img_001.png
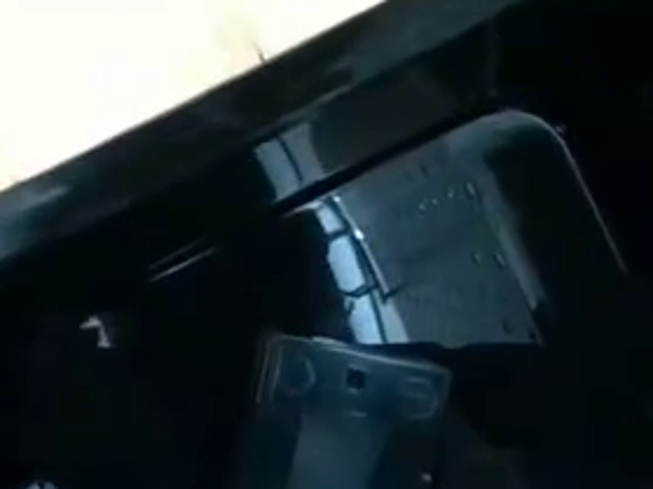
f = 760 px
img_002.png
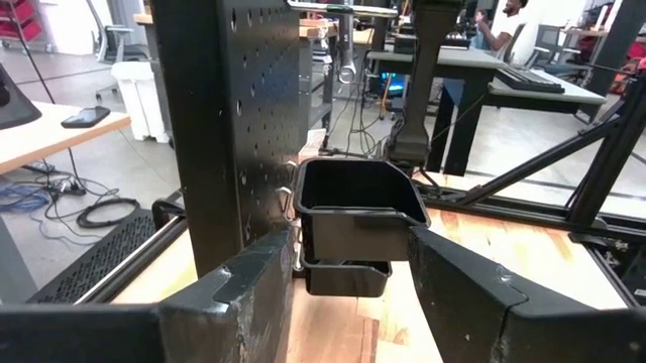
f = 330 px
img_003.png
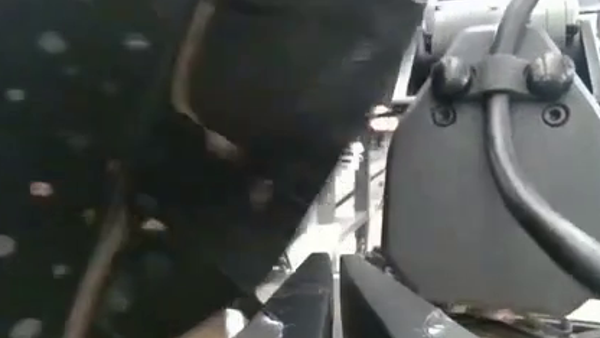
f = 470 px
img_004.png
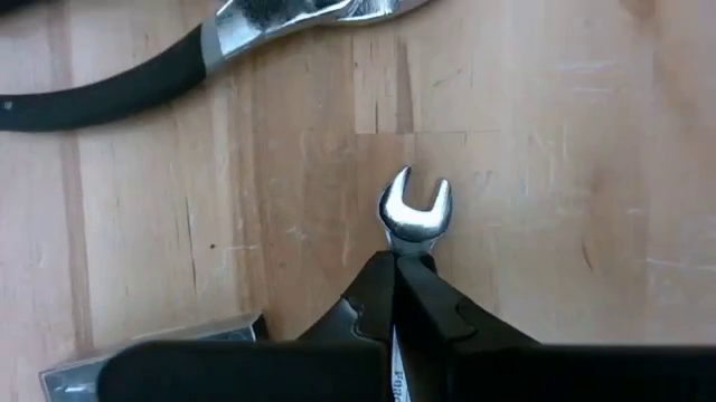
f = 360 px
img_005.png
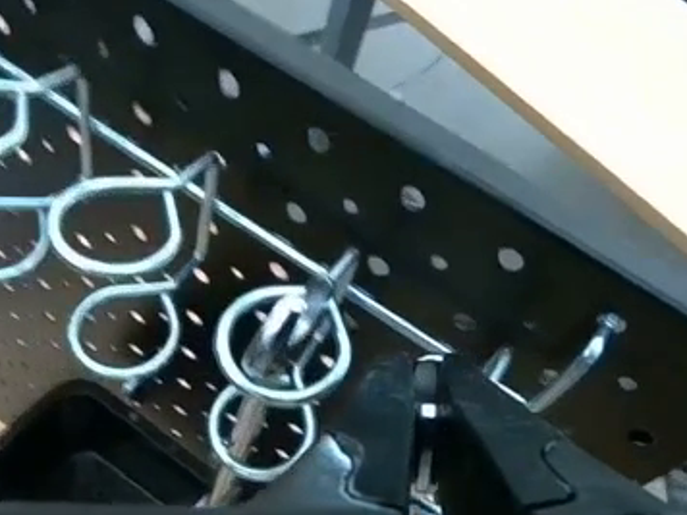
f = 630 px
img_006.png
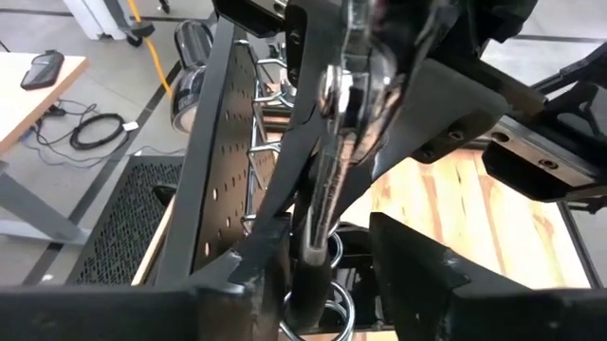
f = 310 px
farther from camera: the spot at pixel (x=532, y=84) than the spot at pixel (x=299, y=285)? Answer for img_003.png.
yes

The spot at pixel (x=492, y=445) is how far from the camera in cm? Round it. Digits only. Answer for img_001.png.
9

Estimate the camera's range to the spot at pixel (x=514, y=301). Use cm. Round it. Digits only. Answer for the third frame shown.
12

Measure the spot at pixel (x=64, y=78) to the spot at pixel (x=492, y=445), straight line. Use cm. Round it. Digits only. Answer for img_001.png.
11

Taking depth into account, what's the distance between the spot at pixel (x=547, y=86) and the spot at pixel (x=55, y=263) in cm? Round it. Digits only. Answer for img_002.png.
225

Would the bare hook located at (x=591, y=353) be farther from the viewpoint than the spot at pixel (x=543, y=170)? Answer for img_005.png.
no

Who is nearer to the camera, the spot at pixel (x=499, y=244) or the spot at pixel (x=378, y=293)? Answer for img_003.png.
spot at pixel (x=378, y=293)

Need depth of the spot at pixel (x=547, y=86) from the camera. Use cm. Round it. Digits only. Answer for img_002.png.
111

